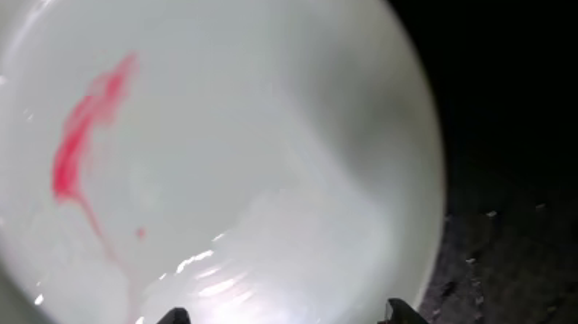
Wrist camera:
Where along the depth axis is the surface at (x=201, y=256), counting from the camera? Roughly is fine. 17 centimetres.
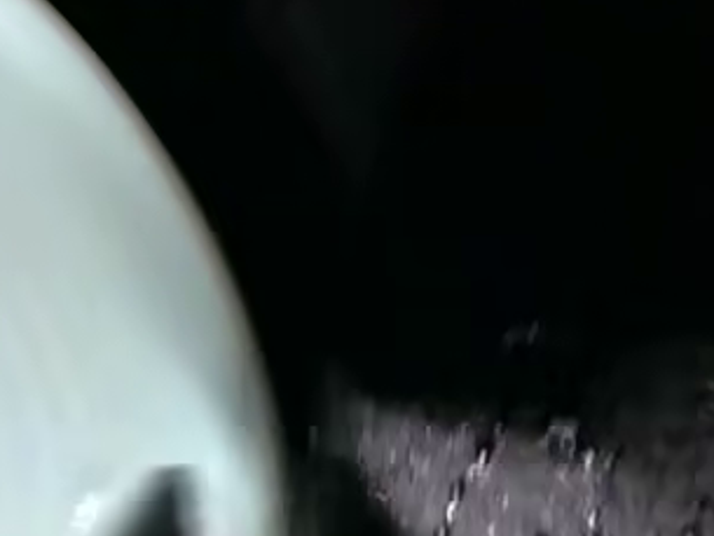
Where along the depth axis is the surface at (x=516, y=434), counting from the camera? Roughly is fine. 11 centimetres.
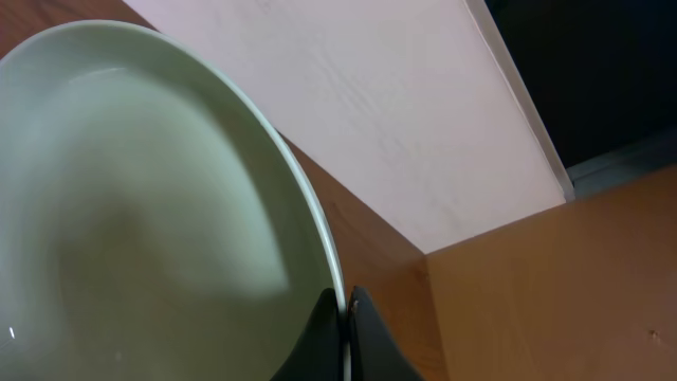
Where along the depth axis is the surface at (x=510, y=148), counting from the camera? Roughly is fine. 65 centimetres.
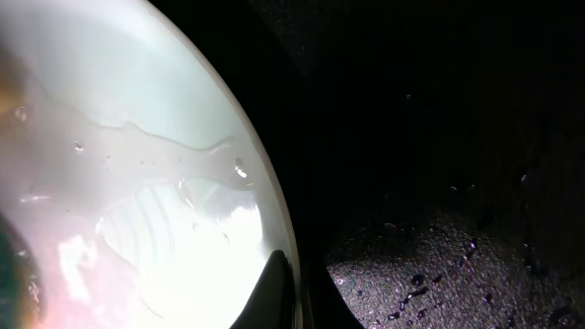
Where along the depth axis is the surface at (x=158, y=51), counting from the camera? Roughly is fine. 9 centimetres.
